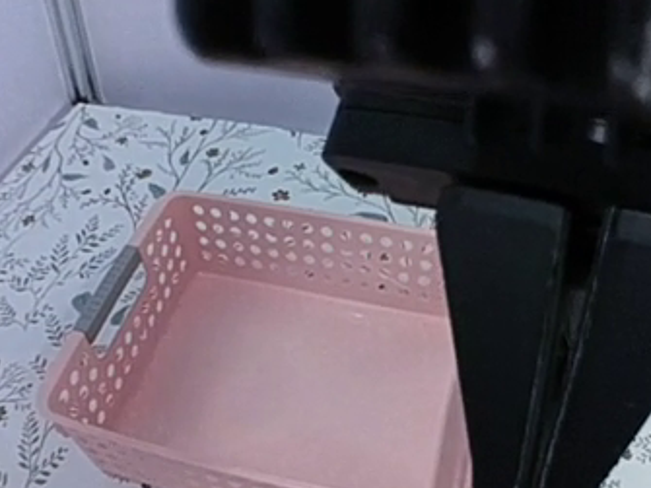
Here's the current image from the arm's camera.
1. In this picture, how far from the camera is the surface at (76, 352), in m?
0.404 m.
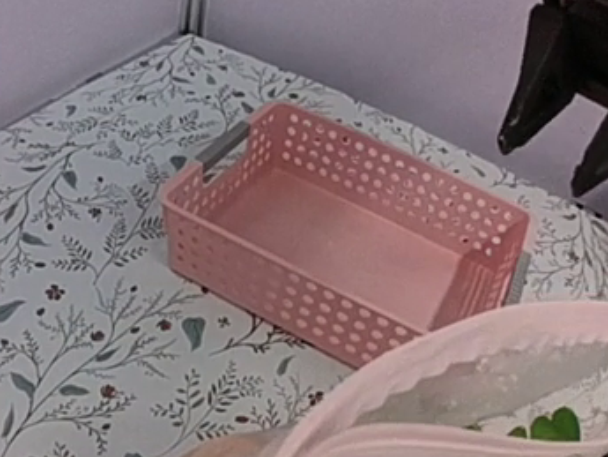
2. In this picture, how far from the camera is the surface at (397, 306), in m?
0.542 m.
